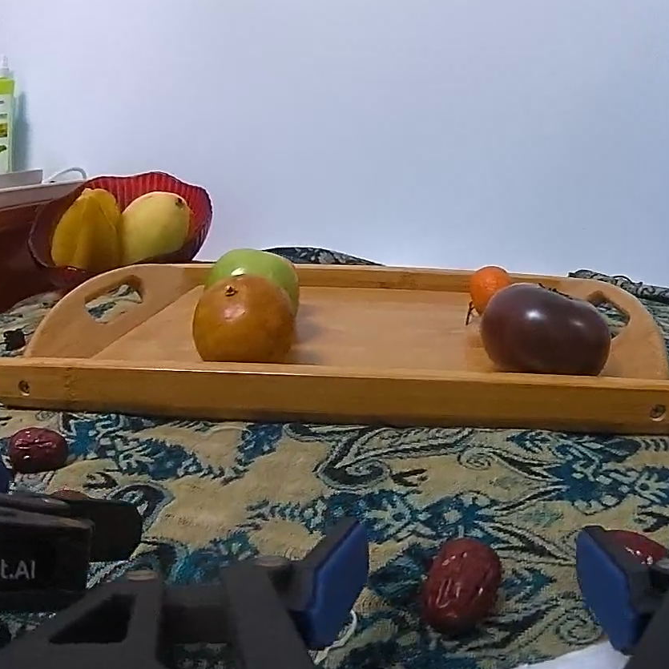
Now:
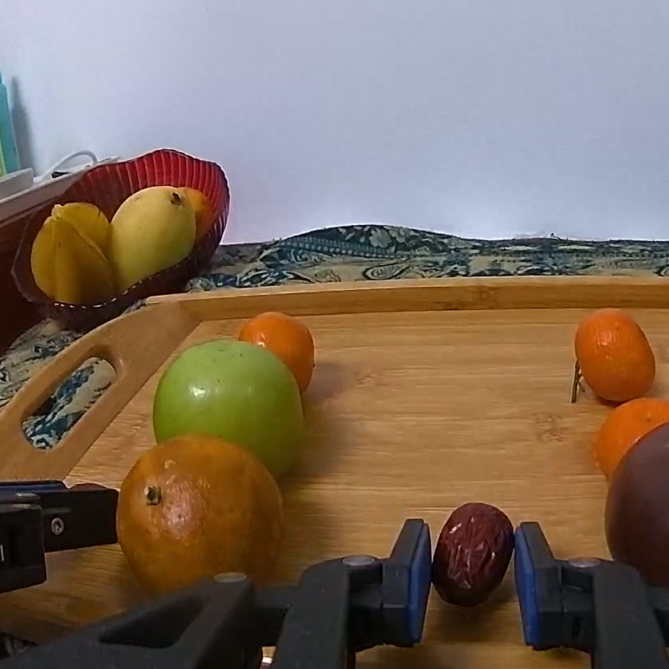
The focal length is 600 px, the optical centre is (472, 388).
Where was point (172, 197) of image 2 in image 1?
[176, 200]
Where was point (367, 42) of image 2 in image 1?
[328, 109]
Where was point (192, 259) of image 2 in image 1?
[181, 253]
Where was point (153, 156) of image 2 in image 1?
[147, 176]
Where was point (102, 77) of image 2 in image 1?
[103, 106]
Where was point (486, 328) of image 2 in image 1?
[409, 296]
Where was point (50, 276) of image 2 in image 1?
[70, 244]
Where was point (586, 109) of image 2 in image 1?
[493, 176]
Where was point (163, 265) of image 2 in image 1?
[160, 251]
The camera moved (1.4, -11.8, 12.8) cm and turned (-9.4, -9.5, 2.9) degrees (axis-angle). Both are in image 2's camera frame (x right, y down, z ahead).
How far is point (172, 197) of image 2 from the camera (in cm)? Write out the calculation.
Match in image 1: (176, 200)
Lens distortion: too large to triangulate
Estimated depth ≈ 41.9 cm
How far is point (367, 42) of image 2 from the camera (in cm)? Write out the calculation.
Match in image 1: (328, 109)
Lens distortion: too large to triangulate
Estimated depth ≈ 55.8 cm
